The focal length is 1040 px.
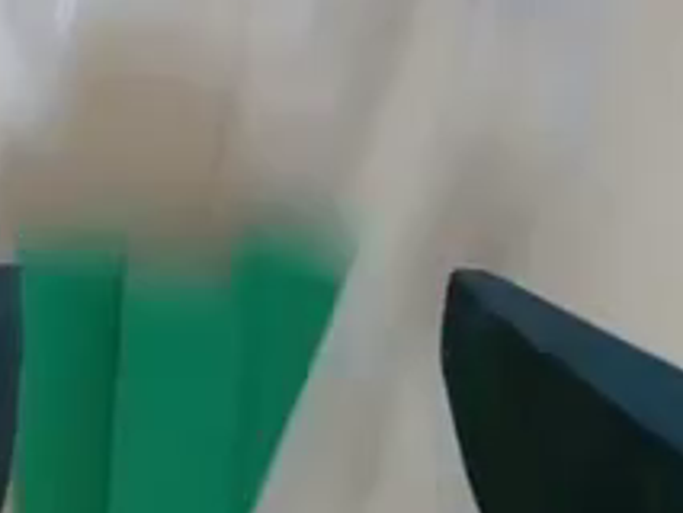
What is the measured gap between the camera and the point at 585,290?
280mm

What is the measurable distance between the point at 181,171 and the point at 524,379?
0.166m

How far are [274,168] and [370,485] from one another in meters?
0.082

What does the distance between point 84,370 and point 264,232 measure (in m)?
0.057

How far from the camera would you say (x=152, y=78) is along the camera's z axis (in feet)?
0.793

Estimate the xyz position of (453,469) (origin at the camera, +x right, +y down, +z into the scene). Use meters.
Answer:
(0.026, 0.052, 0.270)

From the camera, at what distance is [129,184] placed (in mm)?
243

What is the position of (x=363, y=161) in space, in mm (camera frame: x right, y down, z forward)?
(5, -23, 260)

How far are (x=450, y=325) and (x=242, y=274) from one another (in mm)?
137

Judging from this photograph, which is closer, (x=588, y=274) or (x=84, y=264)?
(x=84, y=264)

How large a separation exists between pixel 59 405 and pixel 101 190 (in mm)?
52

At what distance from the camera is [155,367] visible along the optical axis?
223 millimetres

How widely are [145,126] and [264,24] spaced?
0.126ft

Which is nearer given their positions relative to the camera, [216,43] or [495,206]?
[216,43]

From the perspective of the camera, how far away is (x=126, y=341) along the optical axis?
0.222 meters

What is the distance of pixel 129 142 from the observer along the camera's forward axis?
24.2 cm

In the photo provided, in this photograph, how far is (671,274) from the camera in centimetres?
28.7

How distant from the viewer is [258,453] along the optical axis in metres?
0.243

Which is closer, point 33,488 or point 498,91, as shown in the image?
point 33,488

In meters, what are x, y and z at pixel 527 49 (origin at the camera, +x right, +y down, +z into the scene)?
(0.046, -0.053, 0.271)

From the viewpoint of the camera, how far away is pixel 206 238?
24.9cm
